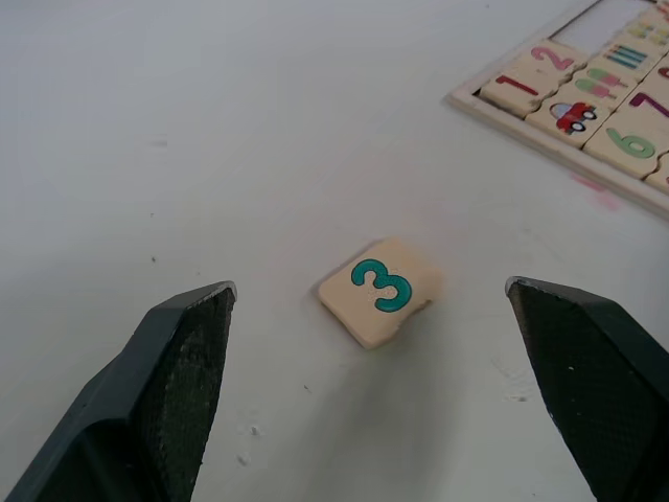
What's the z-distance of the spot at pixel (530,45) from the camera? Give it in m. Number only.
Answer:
0.226
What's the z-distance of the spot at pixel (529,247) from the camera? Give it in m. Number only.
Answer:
0.146
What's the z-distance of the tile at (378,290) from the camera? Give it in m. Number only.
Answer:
0.129
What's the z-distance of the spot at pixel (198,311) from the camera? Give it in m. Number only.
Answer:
0.080
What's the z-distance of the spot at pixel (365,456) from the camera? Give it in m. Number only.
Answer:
0.104
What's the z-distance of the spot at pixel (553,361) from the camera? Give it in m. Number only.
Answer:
0.083
